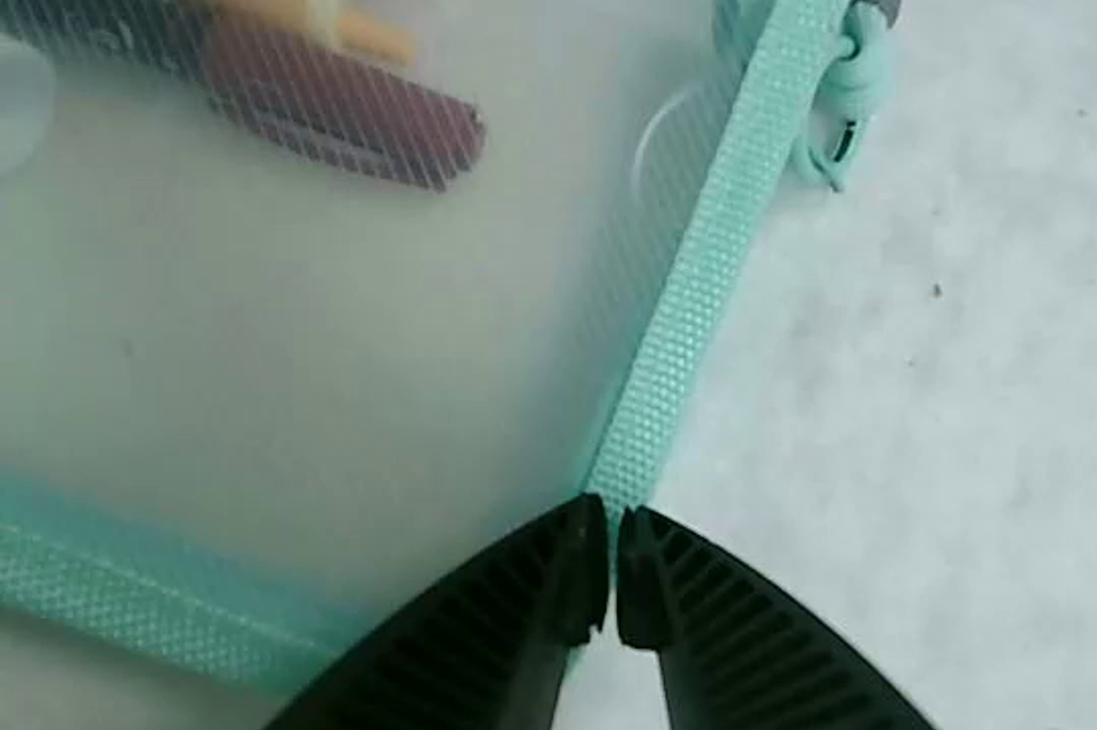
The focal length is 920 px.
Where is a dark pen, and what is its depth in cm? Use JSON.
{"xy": [328, 106], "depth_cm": 14.8}
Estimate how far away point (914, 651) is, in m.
0.164
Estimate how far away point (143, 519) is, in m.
0.142
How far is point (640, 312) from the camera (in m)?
0.153
